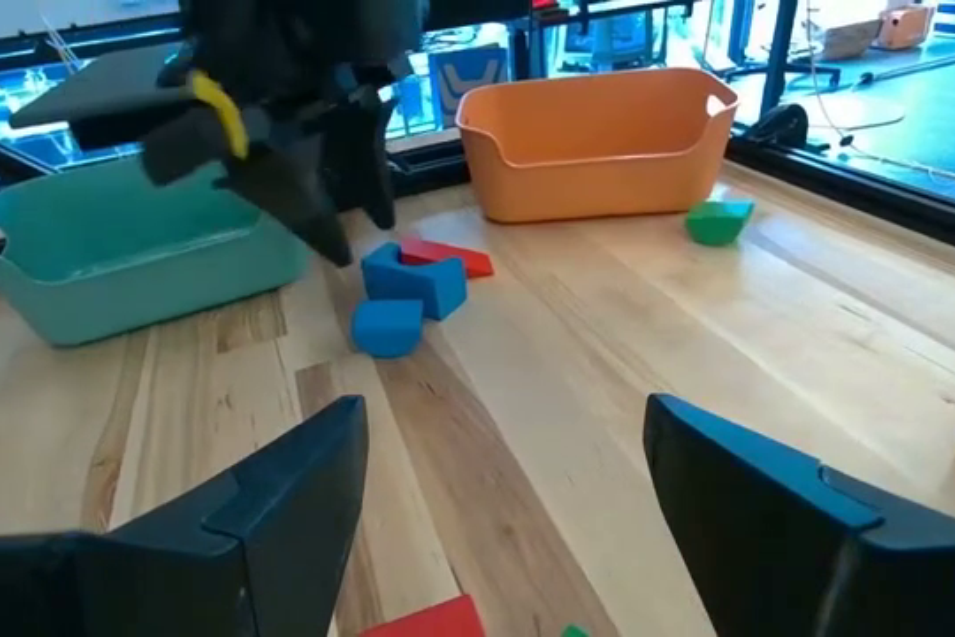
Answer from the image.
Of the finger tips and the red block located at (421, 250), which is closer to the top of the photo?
The red block located at (421, 250) is closer to the top edge than the finger tips.

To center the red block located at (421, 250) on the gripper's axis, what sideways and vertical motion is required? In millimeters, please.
The gripper should go 36 mm left and 35 mm down.

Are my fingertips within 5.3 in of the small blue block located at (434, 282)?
no

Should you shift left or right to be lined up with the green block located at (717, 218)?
Right, judging by the image.

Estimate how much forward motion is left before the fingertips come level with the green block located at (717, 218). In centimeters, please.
Something like 28.4 cm.

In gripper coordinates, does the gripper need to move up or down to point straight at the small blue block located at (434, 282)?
It's down.

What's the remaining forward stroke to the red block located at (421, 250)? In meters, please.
0.275 m along the approach axis.

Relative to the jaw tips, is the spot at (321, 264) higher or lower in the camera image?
The spot at (321, 264) is higher in the camera image.

